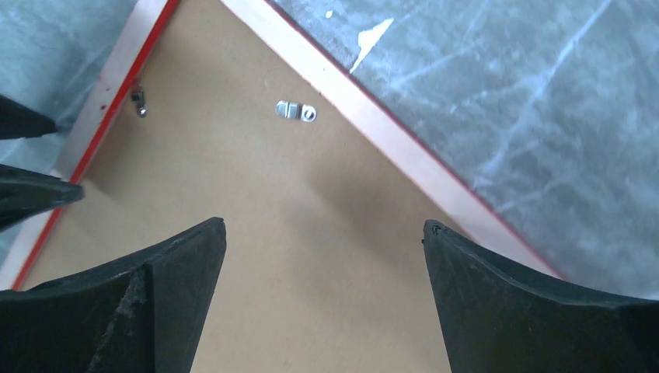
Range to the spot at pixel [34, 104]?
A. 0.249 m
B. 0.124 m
A
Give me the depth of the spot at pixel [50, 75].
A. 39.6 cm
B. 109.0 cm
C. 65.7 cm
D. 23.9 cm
D
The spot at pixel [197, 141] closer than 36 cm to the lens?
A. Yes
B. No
A
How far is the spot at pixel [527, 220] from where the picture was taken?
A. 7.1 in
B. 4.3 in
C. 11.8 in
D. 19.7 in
A
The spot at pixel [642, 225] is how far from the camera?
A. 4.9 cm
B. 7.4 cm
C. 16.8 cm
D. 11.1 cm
C
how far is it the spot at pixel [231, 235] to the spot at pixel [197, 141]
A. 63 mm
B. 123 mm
A
